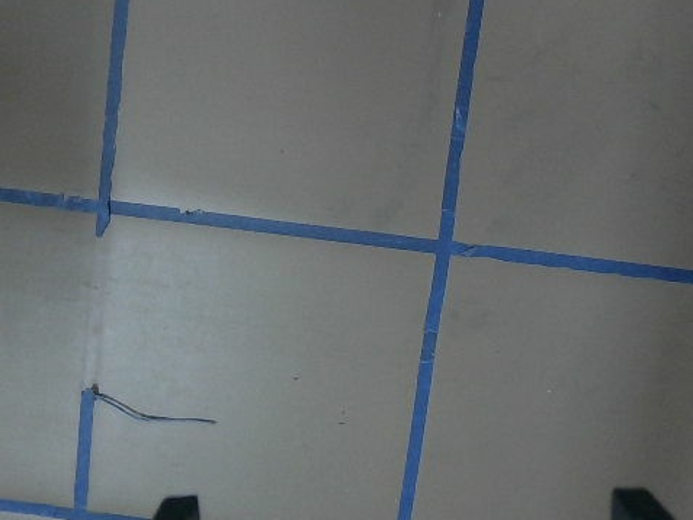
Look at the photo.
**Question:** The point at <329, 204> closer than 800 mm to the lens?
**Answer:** Yep.

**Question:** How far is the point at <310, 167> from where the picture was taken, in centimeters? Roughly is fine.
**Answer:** 47

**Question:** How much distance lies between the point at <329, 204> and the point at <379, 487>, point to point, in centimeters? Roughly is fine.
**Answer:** 21

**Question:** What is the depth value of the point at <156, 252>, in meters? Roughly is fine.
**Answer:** 0.49

